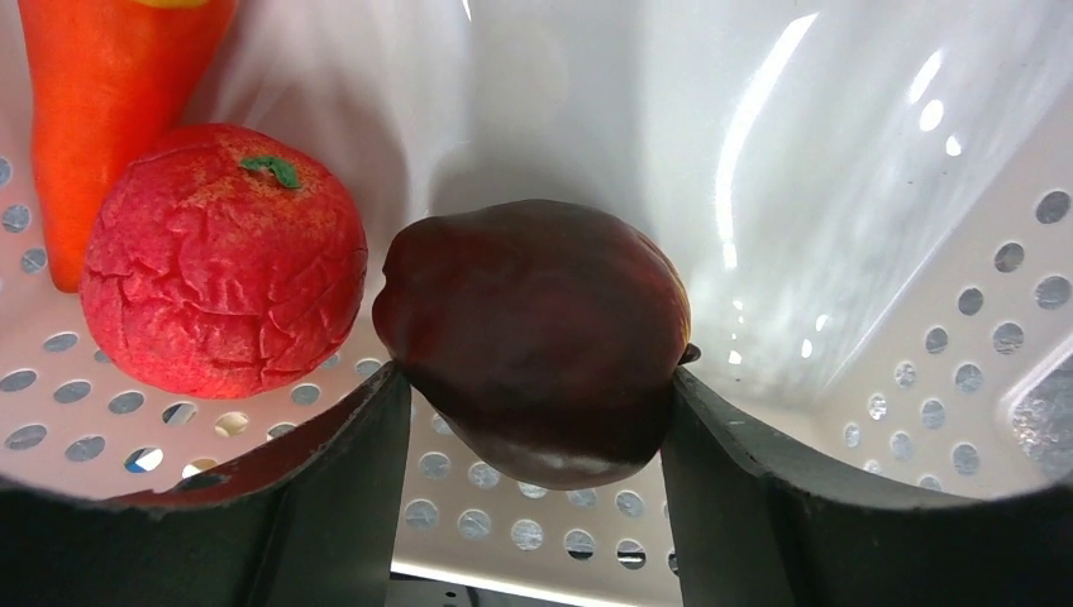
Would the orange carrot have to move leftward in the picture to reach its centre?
no

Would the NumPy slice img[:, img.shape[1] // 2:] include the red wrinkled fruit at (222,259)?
no

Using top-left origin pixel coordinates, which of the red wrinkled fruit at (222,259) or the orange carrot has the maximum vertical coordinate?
the red wrinkled fruit

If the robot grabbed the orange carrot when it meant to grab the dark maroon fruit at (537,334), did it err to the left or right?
left

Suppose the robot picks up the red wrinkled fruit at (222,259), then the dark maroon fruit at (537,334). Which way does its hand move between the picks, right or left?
right

